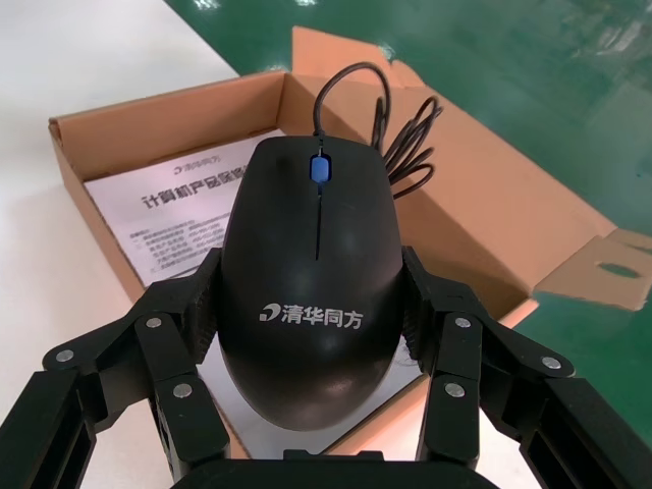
Operator: The mouse at [306, 246] vs the point at [248, 86]: is the first one farther from the camera?
Robot: no
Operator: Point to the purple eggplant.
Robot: not in view
Operator: In the actual world, the point at [150, 265] is how far from the point at [163, 216]?
Robot: ~38 mm
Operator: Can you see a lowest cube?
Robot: no
